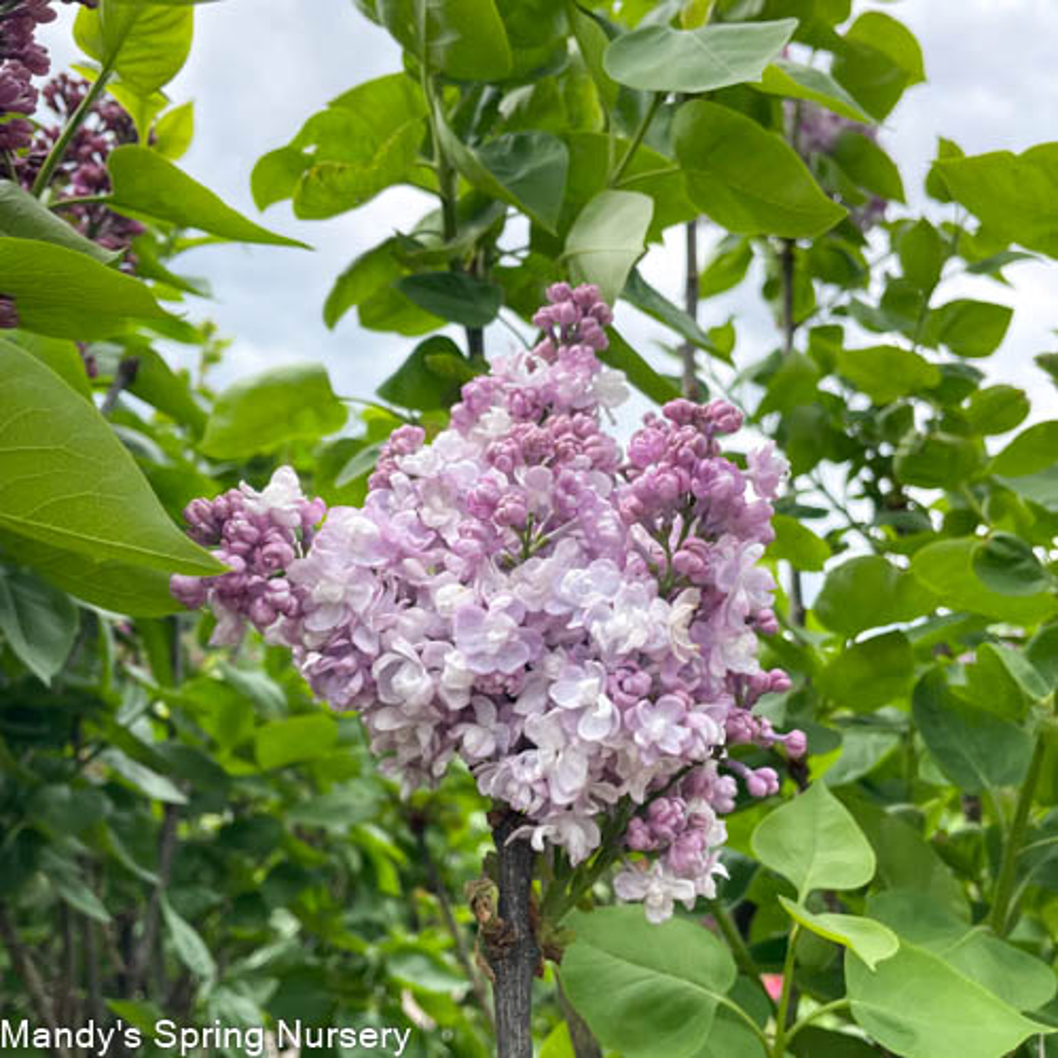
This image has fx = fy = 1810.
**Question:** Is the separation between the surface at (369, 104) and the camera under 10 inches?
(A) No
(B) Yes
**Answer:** A

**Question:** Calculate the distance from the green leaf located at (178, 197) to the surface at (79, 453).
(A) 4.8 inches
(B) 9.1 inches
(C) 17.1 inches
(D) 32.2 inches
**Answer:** A

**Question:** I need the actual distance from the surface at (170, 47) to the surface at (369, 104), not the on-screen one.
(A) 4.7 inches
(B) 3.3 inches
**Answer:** A

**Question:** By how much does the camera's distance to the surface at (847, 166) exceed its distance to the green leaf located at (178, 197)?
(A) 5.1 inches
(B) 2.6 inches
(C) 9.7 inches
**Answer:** C

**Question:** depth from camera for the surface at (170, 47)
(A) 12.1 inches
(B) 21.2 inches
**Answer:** B

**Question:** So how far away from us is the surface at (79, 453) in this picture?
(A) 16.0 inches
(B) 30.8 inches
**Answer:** A

